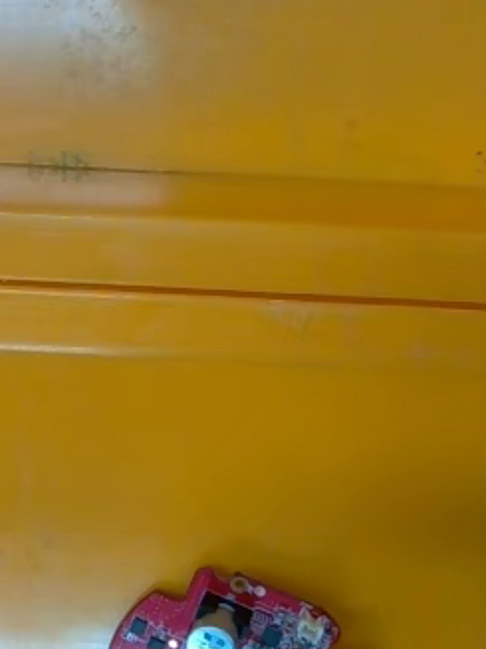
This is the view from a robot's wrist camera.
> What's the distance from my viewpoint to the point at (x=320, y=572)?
258 mm
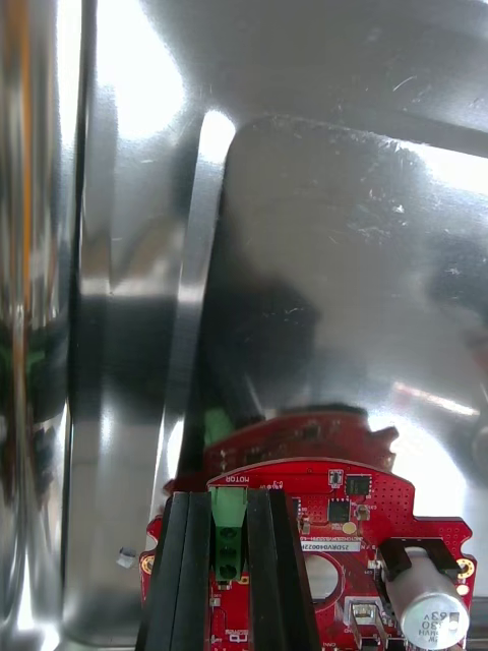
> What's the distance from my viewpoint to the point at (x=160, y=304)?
93 mm
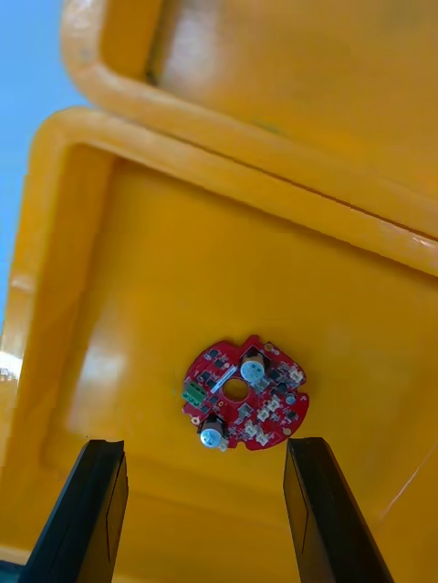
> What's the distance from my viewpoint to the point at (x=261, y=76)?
202 mm
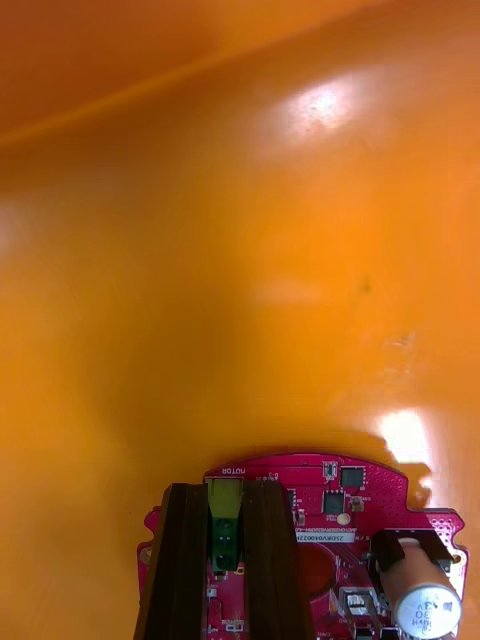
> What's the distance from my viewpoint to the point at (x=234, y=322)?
99 mm
